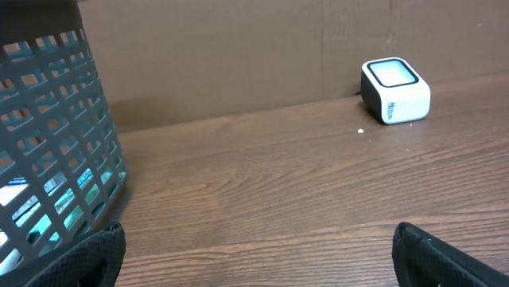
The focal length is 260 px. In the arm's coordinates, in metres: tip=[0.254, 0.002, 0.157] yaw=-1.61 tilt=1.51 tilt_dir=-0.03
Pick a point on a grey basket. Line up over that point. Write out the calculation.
Grey basket: at (60, 151)
Spot straight below the gripper: below the picture
Gap right in the picture: about -0.215 m
Gap up in the picture: about 0.165 m
Picture right, in the arm's axes = (cos(yaw), sin(yaw)) = (cos(-1.61), sin(-1.61)) = (-0.039, -0.999)
Picture up, in the arm's axes = (-sin(yaw), cos(yaw)) = (0.999, -0.039)
Move = gap right * picture right + gap up * picture up = -0.215 * (-0.039, -0.999) + 0.165 * (0.999, -0.039) = (0.173, 0.208) m
Goal = tip + move = (0.254, 0.002) + (0.173, 0.208) = (0.427, 0.210) m
Distance to move = sqrt(0.173^2 + 0.208^2) = 0.271 m
Lined up to begin with (within 0.02 m)? 0.271 >= 0.02, so no
